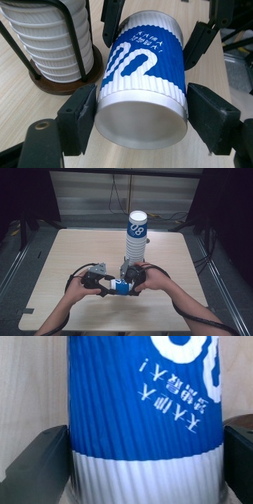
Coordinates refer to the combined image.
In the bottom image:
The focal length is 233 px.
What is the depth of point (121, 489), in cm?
6.6
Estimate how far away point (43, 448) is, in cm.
7.4
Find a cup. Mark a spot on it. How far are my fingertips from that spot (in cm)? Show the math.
Where the fingertips would meet: pixel (142, 443), depth ≈ 11.2 cm
Cup: pixel (144, 405), depth ≈ 6.2 cm
Ahead = object depth - fingertip depth = 6.2 - 11.2 = -5.0 cm
Right of the fingertips ≈ -0.3 cm
Down from the fingertips ≈ -1.4 cm
Straight-line distance = √(ahead² + right² + down²) = √((-5.0)² + (-0.3)² + (-1.4)²) = 5.2 cm
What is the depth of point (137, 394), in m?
0.062
